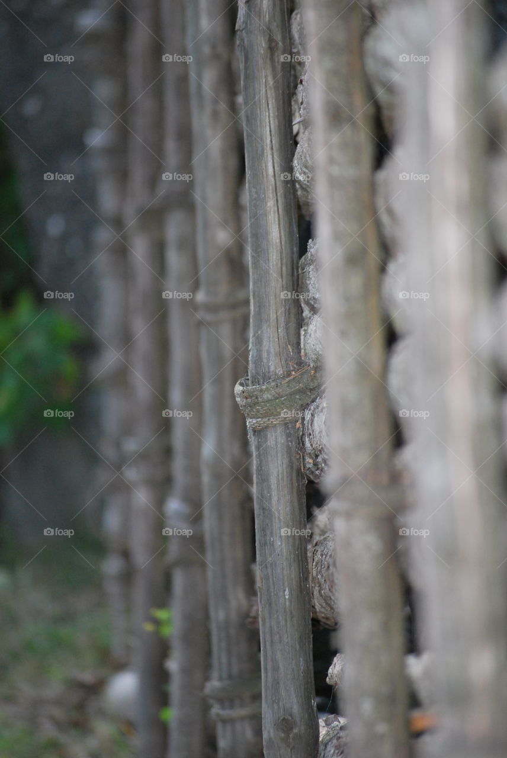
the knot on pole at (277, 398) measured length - 8.0 centimeters
